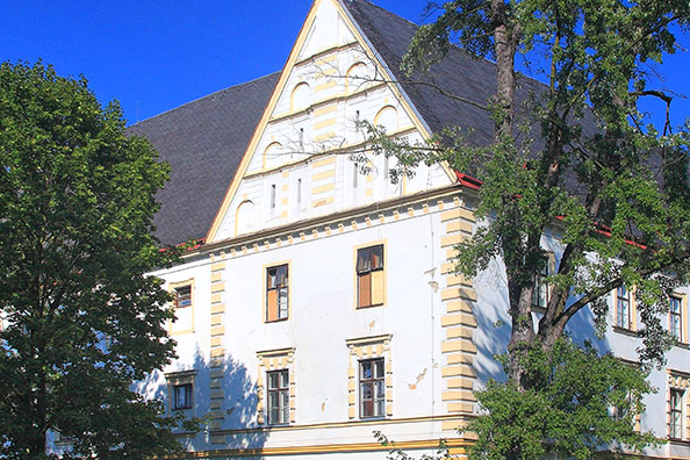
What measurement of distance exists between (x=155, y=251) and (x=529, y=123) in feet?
32.2

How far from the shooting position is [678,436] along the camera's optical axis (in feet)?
119

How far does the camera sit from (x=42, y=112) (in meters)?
25.3

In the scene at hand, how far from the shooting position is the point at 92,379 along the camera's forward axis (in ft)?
79.9

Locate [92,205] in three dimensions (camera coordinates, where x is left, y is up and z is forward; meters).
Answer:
(6.03, 0.60, 25.13)

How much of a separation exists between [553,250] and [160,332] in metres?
12.2

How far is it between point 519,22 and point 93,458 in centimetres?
1423

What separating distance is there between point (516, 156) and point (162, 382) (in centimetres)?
1952

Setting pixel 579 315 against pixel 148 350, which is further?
pixel 579 315

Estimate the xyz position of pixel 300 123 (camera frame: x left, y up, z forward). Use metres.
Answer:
(1.42, 3.42, 33.61)

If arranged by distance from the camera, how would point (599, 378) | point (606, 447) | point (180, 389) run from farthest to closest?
point (180, 389) > point (606, 447) > point (599, 378)

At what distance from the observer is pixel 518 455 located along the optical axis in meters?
21.3

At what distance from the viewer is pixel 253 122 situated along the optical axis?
41.2m

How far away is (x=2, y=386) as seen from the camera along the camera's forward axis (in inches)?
953

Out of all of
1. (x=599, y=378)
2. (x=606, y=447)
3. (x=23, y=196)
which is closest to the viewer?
(x=599, y=378)

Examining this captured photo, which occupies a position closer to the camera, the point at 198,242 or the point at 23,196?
the point at 23,196

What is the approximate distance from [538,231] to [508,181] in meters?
1.49

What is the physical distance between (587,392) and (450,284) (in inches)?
322

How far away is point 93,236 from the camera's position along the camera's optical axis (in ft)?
82.3

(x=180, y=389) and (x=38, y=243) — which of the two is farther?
(x=180, y=389)

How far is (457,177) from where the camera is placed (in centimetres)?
2867

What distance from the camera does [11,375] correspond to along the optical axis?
23.8m

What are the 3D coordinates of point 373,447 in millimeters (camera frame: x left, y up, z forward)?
(-819, -6173, 29685)
